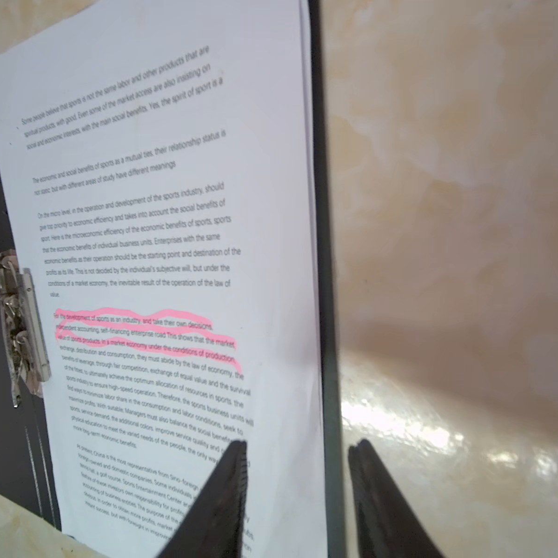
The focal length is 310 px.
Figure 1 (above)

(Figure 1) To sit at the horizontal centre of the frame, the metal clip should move right.
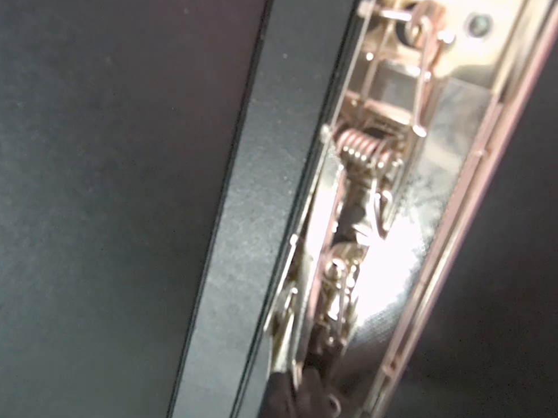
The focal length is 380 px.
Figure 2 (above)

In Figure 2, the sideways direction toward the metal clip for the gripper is right.
